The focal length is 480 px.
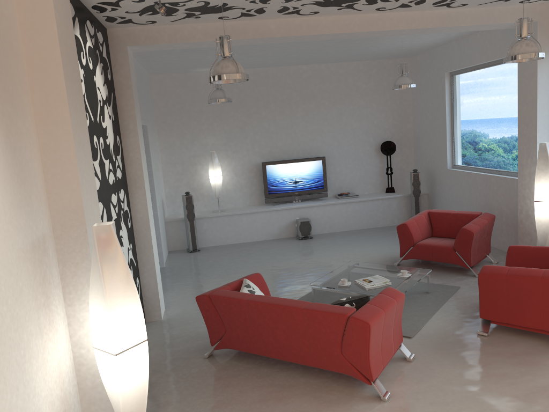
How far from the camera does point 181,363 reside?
4762mm

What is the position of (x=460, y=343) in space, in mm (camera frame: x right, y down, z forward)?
(1834, 1354, 4681)

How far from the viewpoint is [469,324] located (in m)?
5.08

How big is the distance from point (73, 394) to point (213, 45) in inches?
168

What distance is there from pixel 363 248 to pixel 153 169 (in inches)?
157

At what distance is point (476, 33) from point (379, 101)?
2.79 meters

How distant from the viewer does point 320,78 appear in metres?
10.1

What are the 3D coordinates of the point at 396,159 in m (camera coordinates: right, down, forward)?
(2.71, -1.04, 10.55)

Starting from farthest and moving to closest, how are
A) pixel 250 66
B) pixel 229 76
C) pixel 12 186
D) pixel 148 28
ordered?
pixel 250 66 → pixel 148 28 → pixel 229 76 → pixel 12 186

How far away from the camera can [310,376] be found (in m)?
4.30

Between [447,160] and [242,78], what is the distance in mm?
6013

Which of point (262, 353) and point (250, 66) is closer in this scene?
point (262, 353)

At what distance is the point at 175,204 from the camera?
10017mm

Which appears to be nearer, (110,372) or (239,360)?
(110,372)

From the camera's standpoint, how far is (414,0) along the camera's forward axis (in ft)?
17.2

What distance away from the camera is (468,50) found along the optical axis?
802cm

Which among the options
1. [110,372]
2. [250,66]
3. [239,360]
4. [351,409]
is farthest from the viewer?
[250,66]

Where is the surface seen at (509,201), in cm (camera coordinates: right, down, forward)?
(363, -7, 735)

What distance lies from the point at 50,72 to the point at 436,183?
8315 mm

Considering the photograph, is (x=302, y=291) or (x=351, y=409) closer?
(x=351, y=409)

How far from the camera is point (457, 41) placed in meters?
8.35

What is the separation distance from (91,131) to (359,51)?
19.6ft

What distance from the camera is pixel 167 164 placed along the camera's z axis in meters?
9.87
